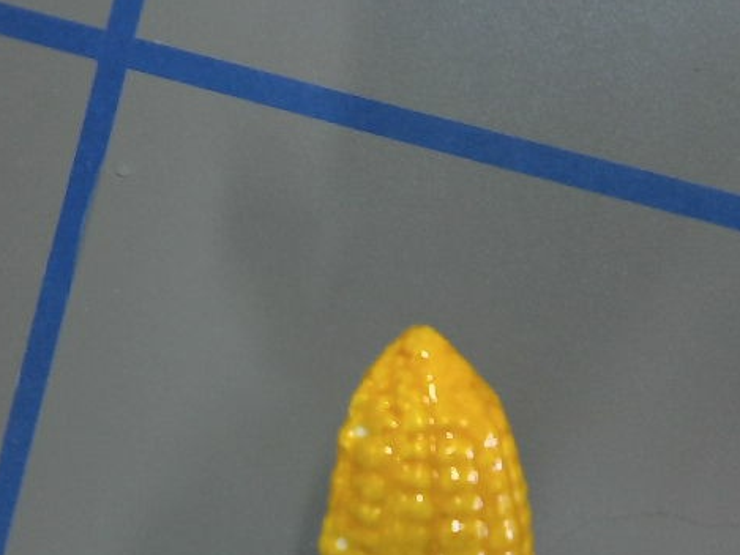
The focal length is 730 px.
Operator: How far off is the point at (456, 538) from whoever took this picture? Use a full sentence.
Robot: Measured from the camera, the point at (456, 538) is 13.3 cm away.
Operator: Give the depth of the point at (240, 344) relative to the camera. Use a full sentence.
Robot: The point at (240, 344) appears at a camera distance of 23.5 cm.
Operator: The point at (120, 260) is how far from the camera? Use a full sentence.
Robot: Looking through the camera, the point at (120, 260) is about 23.7 cm away.
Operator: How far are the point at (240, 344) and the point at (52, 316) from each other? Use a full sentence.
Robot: The 3D distance between the point at (240, 344) and the point at (52, 316) comes to 6.4 cm.
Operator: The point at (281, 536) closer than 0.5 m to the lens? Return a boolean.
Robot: True
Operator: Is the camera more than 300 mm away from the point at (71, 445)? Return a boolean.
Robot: False
